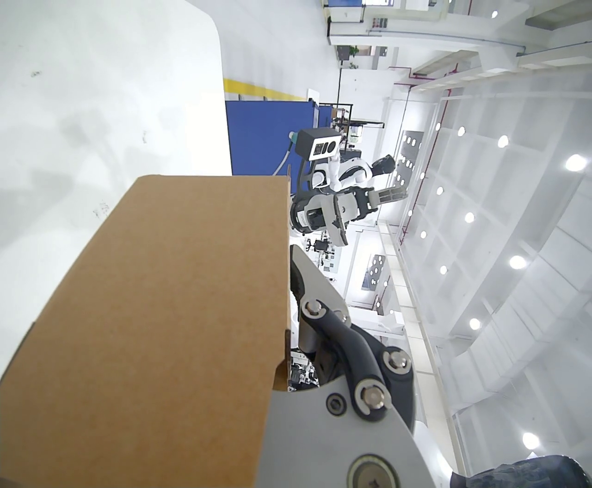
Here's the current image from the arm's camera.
What's the camera depth reading for point x=222, y=241?
around 8.3 centimeters
What's the camera depth reading for the carton near x=162, y=323?
around 6.1 centimeters
What's the camera depth reading for point x=437, y=331?
around 546.7 centimeters
What's the camera depth reading for point x=182, y=205?
around 9.5 centimeters
What's the camera depth reading for point x=245, y=281?
around 7.2 centimeters
